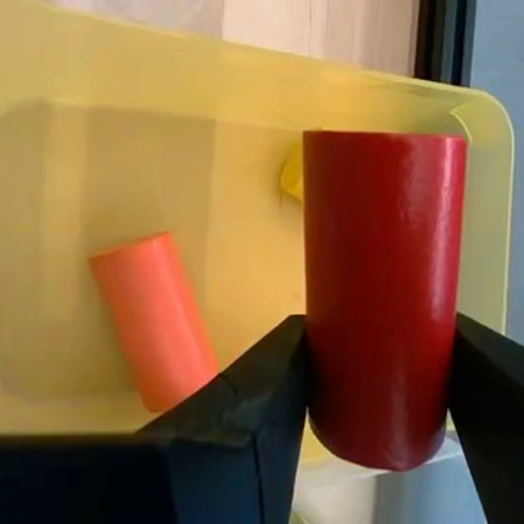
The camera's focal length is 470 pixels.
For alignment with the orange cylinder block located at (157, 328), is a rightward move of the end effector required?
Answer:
no
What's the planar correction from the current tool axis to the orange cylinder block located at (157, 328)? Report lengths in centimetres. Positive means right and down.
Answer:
(-6.7, 2.2)
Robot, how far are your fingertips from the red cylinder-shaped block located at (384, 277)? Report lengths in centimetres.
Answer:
3.3
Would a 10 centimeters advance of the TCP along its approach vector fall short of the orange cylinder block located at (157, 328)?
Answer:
no
